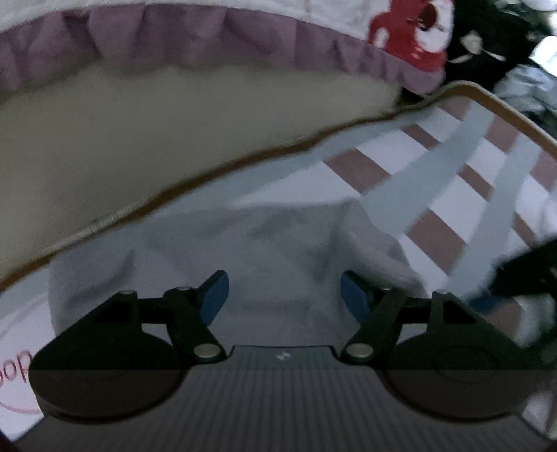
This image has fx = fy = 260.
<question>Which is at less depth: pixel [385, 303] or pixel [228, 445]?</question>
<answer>pixel [228, 445]</answer>
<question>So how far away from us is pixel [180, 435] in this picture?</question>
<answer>about 34 millimetres</answer>
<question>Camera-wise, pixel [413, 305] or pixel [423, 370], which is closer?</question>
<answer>pixel [423, 370]</answer>
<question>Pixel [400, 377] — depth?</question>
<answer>about 49 millimetres</answer>
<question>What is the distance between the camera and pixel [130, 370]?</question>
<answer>about 49 millimetres</answer>
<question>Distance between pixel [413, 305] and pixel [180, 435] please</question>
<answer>about 87 millimetres</answer>
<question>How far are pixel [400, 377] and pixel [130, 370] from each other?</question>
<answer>about 66 millimetres</answer>
